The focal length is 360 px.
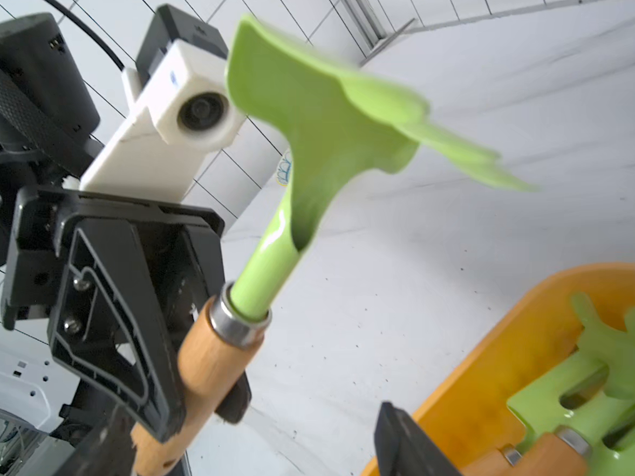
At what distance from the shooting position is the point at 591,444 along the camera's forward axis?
0.237m

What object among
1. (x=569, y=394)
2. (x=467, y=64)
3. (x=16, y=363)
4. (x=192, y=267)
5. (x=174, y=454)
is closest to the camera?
(x=174, y=454)

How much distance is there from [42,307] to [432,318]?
0.328 m

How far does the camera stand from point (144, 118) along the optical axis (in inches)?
5.25

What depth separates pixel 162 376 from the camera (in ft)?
0.375

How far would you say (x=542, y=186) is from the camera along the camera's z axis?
39.0 centimetres

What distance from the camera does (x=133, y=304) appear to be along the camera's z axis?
12.0cm

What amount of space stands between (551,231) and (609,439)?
0.544 feet

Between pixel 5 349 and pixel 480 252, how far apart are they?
51.6cm

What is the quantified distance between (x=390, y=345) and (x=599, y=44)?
0.391m

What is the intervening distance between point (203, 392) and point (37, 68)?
165 millimetres

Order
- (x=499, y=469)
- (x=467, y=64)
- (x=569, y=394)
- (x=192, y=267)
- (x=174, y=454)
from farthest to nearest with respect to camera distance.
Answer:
(x=467, y=64) → (x=569, y=394) → (x=499, y=469) → (x=192, y=267) → (x=174, y=454)

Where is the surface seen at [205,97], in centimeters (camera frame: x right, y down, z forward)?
(-4.5, -5.2, 13.8)

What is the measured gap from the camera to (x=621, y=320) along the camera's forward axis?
263 millimetres

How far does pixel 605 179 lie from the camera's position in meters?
0.359

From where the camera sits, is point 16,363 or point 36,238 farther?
point 16,363

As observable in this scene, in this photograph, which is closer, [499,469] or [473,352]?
[499,469]

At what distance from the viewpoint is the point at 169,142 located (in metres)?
0.136

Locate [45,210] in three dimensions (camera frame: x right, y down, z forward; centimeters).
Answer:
(-11.4, -1.1, 13.4)

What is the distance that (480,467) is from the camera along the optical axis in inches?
9.67

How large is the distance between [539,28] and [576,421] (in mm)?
481

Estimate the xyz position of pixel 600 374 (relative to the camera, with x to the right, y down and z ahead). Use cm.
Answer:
(16.9, 7.7, 25.7)

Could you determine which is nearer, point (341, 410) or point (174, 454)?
point (174, 454)
